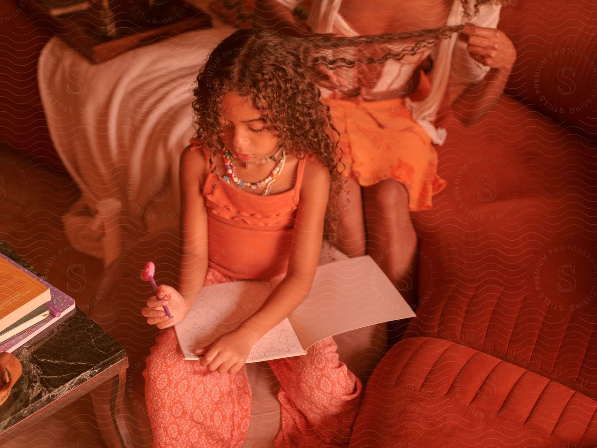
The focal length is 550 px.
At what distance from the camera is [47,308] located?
3.09 ft

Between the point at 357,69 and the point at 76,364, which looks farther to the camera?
the point at 357,69

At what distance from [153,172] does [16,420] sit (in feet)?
2.16

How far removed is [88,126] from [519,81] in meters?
1.01

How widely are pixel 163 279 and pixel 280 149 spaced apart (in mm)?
418

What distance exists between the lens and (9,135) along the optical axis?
64.9 inches

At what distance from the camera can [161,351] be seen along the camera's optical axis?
1.00 m

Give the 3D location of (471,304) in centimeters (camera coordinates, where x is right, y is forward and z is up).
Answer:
(34, 108, -16)

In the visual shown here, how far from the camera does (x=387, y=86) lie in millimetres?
1088

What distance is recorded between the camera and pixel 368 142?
111 centimetres

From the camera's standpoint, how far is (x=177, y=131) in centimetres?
126

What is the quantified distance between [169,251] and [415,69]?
632 mm

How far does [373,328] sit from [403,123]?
0.42 m

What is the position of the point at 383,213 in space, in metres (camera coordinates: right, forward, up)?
(0.17, 1.13, 0.02)

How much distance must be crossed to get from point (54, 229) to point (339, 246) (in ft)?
2.80

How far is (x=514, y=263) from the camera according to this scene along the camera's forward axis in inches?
41.5

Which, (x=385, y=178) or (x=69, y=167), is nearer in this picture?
(x=385, y=178)

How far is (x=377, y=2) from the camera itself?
3.39ft

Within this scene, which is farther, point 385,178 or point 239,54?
point 385,178

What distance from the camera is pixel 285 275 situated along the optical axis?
3.63 ft

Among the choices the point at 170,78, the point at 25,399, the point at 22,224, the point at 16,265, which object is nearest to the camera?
the point at 25,399

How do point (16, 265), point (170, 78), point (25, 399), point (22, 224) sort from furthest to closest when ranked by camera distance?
point (22, 224), point (170, 78), point (16, 265), point (25, 399)

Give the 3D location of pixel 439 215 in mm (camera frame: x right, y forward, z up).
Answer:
(277, 1098, 16)
